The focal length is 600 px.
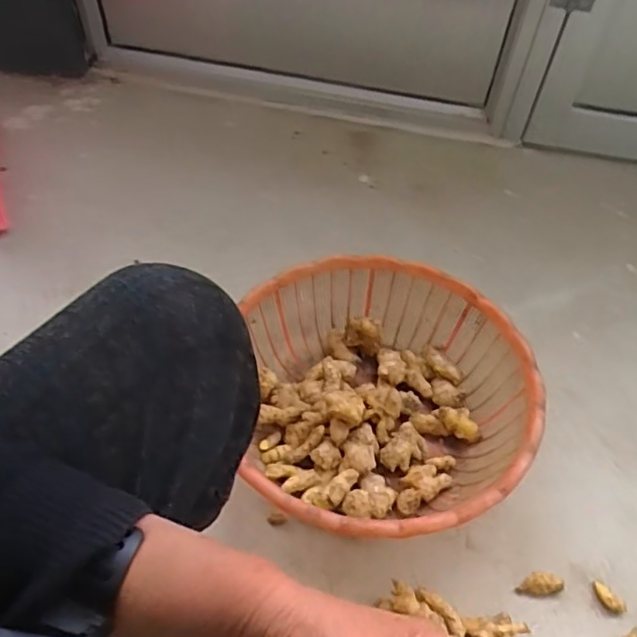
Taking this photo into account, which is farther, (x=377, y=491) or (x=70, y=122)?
(x=70, y=122)

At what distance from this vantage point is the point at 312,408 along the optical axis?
707 millimetres

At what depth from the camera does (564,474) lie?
2.312ft

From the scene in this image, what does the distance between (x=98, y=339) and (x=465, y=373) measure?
0.525 metres

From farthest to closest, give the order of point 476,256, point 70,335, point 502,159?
point 502,159
point 476,256
point 70,335

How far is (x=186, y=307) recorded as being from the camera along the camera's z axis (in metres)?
0.365

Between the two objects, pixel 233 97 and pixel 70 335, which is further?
pixel 233 97

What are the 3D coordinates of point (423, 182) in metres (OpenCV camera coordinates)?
(0.182, -0.233, 1.053)

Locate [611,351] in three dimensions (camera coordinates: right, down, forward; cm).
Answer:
(41.3, 4.8, 84.2)

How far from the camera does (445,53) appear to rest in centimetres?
123.2

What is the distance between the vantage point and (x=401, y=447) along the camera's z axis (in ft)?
2.280

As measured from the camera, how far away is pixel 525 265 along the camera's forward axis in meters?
0.930

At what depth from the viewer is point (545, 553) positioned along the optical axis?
63.9 centimetres

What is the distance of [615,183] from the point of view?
1.069 metres

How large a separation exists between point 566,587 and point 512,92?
82.0 centimetres

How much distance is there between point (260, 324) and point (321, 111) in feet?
1.844

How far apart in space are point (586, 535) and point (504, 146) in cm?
72.7

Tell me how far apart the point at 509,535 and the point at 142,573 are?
50.0cm

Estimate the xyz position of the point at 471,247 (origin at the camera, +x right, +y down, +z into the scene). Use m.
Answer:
(0.242, -0.110, 0.955)

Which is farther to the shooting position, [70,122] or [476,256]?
[70,122]

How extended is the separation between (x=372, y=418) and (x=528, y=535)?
0.218 meters

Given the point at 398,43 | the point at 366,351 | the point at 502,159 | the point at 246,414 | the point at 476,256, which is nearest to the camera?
the point at 246,414

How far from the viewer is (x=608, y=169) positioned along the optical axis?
1106 millimetres
